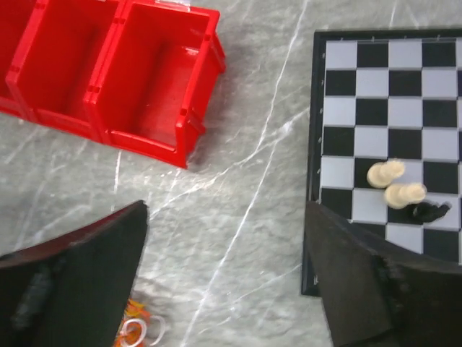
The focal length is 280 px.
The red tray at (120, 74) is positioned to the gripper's left.
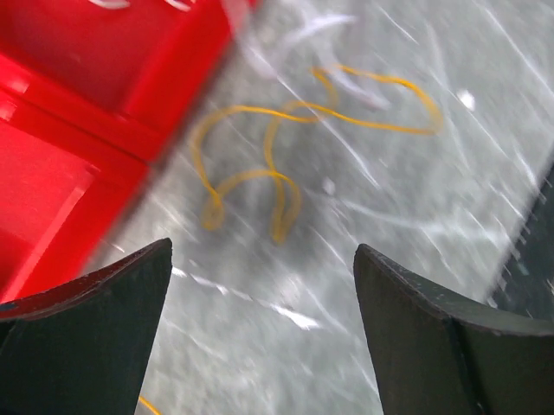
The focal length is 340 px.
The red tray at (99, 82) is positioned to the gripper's left.
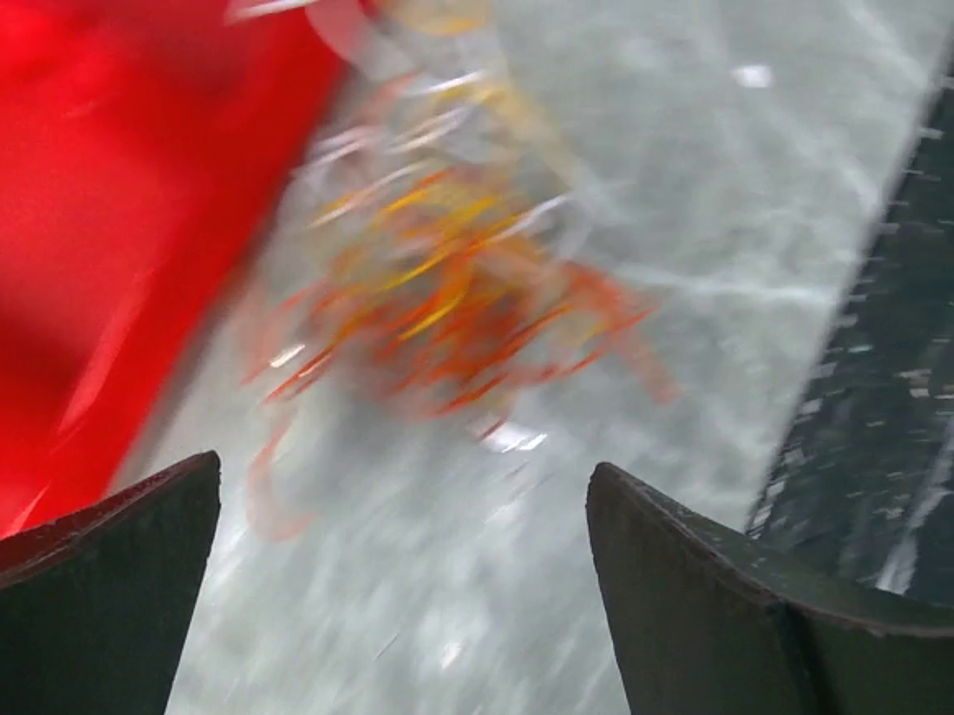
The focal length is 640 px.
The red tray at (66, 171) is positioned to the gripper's left.
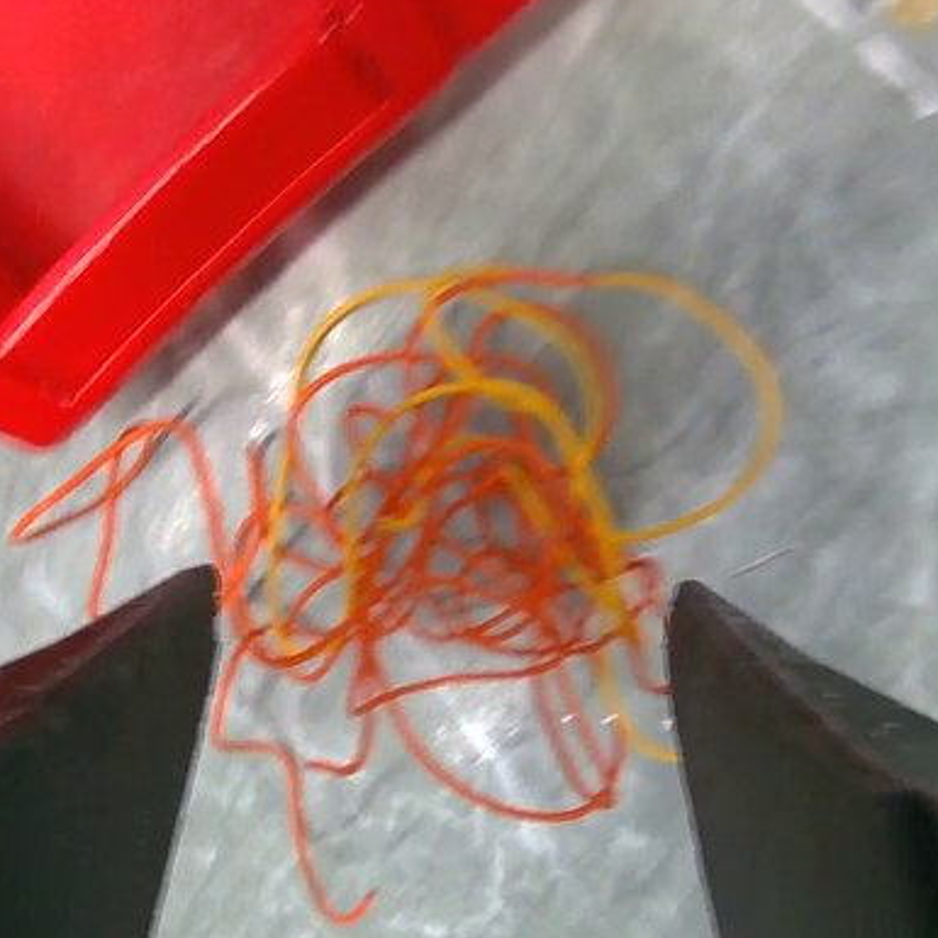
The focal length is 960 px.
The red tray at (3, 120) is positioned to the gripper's left.
